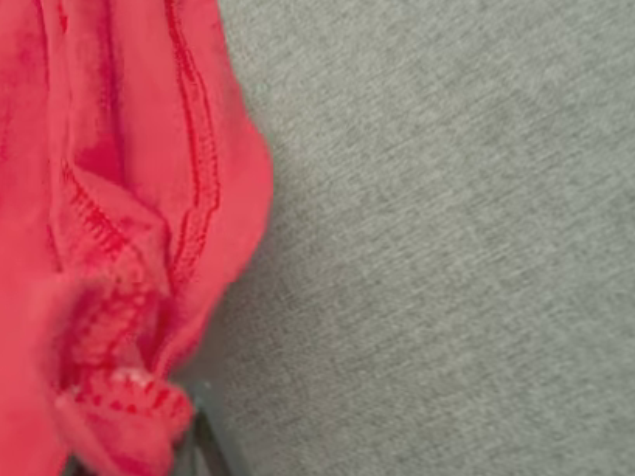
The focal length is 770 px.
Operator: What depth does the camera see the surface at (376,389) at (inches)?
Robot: It's roughly 5.8 in from the lens.
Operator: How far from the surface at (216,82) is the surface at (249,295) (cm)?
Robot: I'd say 5.6 cm.
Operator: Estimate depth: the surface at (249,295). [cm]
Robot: Close to 16.7 cm.
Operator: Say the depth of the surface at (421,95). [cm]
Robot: About 18.1 cm from the camera.
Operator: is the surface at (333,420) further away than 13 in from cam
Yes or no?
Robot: No.
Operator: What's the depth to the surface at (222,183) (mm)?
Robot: Estimated at 167 mm.
